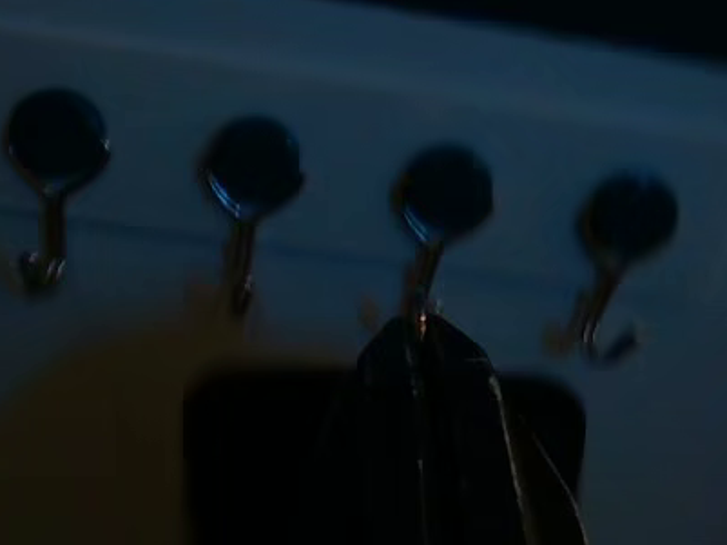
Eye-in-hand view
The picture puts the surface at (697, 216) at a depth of 14.2 cm.
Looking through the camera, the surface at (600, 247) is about 13.7 cm away.
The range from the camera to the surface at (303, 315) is 13.3 cm.
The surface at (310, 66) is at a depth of 13.3 cm.
